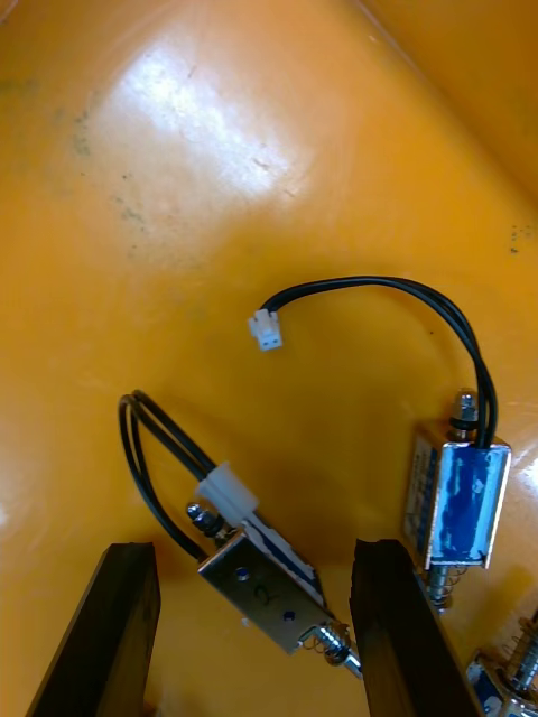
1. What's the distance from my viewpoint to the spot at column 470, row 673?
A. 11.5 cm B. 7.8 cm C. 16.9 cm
A
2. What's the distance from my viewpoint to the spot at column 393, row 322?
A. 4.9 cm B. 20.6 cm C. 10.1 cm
C
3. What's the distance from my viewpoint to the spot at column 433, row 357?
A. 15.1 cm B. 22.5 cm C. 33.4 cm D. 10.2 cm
D
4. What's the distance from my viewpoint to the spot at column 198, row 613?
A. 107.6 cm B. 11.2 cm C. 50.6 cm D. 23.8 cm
B
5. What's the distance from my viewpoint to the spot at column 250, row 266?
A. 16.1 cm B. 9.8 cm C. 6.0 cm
B
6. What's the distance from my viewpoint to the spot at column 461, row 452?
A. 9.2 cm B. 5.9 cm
A
